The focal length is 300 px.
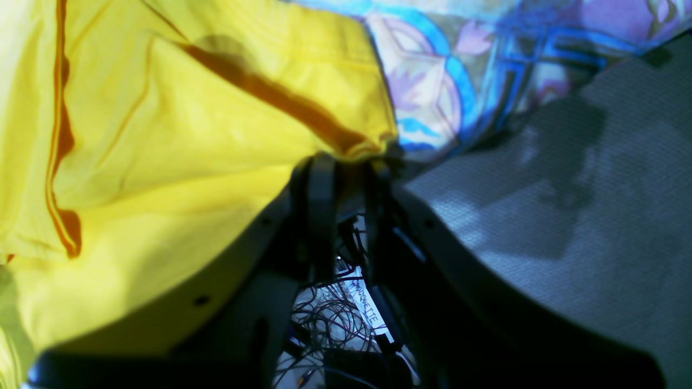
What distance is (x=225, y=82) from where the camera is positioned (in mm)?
122

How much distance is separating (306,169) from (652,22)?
112mm

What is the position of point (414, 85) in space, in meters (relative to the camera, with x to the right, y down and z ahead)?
(0.025, -0.040, 0.107)

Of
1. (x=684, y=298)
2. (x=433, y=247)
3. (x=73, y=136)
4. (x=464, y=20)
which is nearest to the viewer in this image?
(x=433, y=247)

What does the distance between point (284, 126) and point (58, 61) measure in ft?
0.422

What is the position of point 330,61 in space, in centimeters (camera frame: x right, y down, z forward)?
(-0.6, -4.8, 10.6)

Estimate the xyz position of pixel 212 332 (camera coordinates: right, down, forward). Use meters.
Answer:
(-0.024, 0.025, 0.053)

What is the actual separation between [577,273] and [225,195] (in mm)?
714

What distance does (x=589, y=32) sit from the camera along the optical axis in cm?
8.9

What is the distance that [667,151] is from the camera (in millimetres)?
517

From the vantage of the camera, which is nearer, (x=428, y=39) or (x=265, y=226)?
(x=265, y=226)

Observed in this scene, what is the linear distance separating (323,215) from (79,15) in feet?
0.525

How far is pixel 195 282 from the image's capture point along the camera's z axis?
0.063 m

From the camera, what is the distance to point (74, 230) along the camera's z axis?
16.7 cm

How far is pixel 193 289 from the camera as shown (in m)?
0.061

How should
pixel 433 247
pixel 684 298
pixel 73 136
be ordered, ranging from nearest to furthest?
pixel 433 247
pixel 73 136
pixel 684 298

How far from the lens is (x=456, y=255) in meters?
0.070

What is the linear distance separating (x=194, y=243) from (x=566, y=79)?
0.545 ft

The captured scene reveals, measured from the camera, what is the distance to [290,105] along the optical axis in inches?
4.52

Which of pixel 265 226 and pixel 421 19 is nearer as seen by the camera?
pixel 265 226

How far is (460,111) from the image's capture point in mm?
104

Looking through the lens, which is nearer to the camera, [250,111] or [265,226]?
[265,226]

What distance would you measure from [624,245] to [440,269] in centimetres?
72.1
